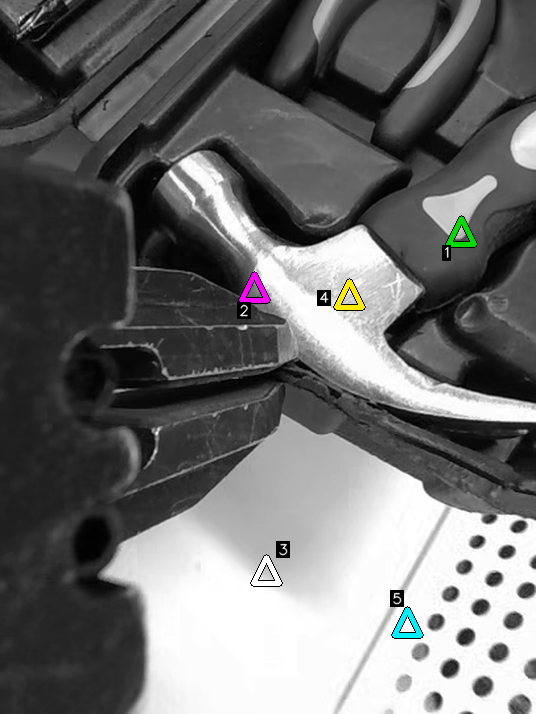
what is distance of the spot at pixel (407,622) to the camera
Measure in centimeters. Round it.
21

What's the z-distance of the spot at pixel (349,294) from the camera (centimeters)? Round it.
12

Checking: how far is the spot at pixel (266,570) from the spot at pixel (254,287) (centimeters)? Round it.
13

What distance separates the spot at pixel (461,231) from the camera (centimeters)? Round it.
12

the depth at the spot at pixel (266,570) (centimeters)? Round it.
21

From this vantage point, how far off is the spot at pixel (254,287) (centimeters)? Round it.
13

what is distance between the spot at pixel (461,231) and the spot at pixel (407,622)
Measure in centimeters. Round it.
17

